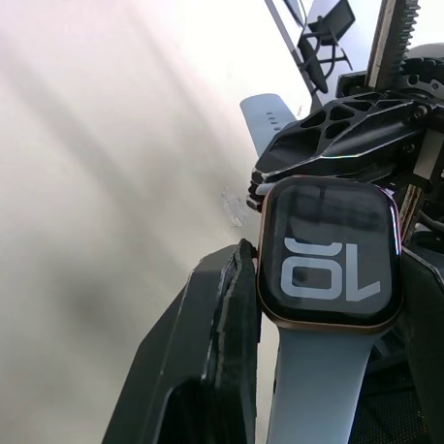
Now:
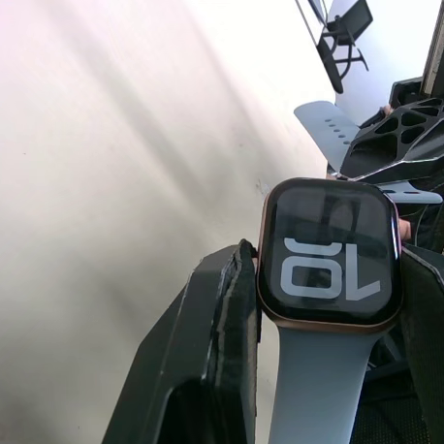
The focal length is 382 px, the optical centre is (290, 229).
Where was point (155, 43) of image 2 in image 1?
[90, 45]
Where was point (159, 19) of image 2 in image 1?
[96, 20]
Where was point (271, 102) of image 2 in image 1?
[234, 104]
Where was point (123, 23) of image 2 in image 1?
[49, 24]
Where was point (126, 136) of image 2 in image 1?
[49, 145]
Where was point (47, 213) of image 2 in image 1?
out of view
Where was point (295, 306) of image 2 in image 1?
on the gripper
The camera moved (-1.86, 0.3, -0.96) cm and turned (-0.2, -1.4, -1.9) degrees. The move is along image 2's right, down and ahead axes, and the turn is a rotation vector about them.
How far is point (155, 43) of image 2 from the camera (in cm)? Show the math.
In image 1: (90, 45)
Lens distortion: small
Without the rotation = (90, 45) rotated by (0.2, 1.4, 1.9) degrees = (108, 39)
Disparity in x = 108 - 155 = -47 px
Pixels from centre = 108 - 290 = -182 px
Depth = (focal length · move right - pixels from centre · move ahead) / disparity = (382 · (-1.86) - (-182) · (-0.96)) / (-47) = (-710.52 - 174.72) / (-47) = -885.24 / (-47) = 18.8 cm
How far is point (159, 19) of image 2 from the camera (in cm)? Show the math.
In image 1: (96, 20)
Lens distortion: small
Without the rotation = (96, 20) rotated by (0.2, 1.4, 1.9) degrees = (114, 15)
Disparity in x = 114 - 159 = -45 px
Pixels from centre = 114 - 290 = -176 px
Depth = (focal length · move right - pixels from centre · move ahead) / disparity = (382 · (-1.86) - (-176) · (-0.96)) / (-45) = (-710.52 - 168.96) / (-45) = -879.48 / (-45) = 19.5 cm
